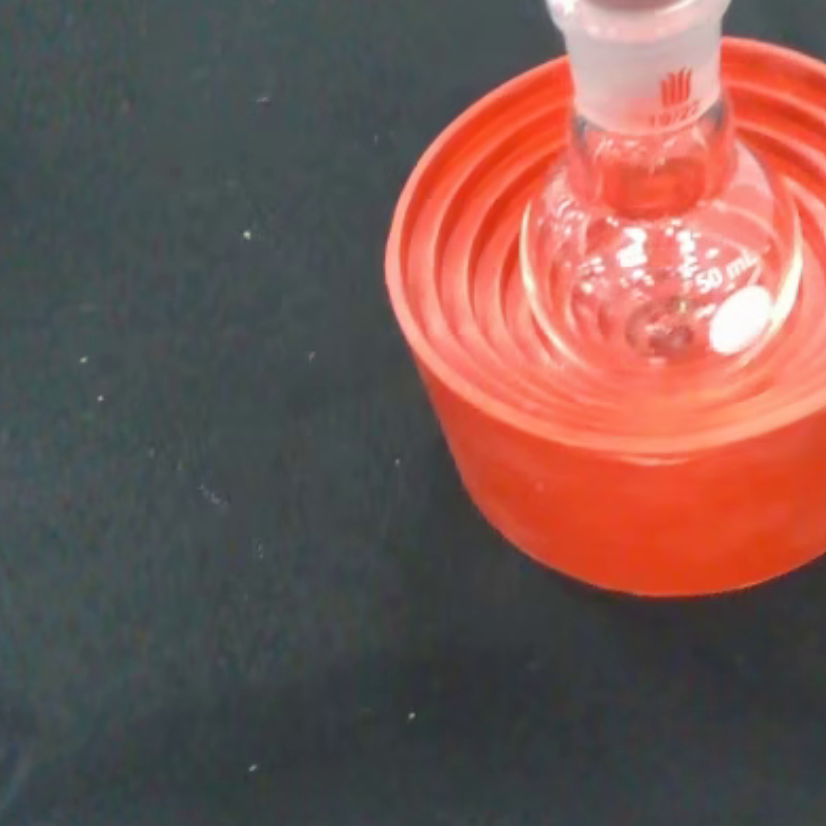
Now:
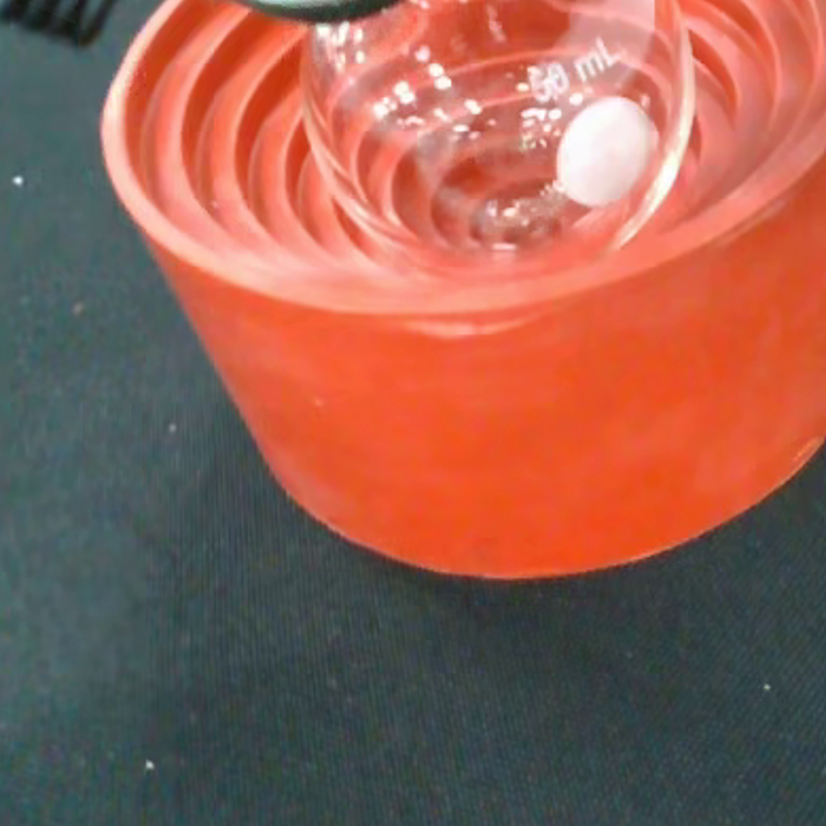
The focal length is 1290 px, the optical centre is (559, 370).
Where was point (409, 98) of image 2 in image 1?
[605, 266]
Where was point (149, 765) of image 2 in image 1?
[411, 715]
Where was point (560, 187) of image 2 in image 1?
[708, 340]
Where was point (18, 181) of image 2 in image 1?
[247, 235]
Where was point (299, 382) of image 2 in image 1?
[530, 474]
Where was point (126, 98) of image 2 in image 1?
[401, 257]
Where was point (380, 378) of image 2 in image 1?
[590, 481]
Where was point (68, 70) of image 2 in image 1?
[276, 136]
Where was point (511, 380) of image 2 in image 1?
[679, 489]
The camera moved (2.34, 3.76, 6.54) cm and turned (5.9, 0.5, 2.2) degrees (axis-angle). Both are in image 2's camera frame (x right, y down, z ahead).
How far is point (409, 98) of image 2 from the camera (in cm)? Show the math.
Same point in image 1: (605, 266)
Lens distortion: small
With the camera's turn undone = (605, 266) rotated by (-5.9, -0.5, -2.2) degrees = (592, 398)
Shift in y = 398 - 98 = 300 px
Pixels from centre = 398 - 370 = 28 px
Depth = (focal length × move down - pixels from centre × move ahead) / shift = (1290 × 3.76 - 28 × 6.54) / 300 = (4850.4 - 183.12) / 300 = 4667.28 / 300 = 15.6 cm
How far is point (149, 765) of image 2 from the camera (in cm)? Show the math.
Same point in image 1: (411, 715)
Lens distortion: small
With the camera's turn undone = (411, 715) rotated by (-5.9, -0.5, -2.2) degrees = (411, 868)
Shift in x = 411 - 149 = 262 px
Pixels from centre = 411 - 559 = -148 px
Depth = (focal length × move right - pixels from centre × move ahead) / shift = (1290 × 2.34 - (-148) × 6.54) / 262 = (3018.6 - (-967.92)) / 262 = 3986.52 / 262 = 15.2 cm
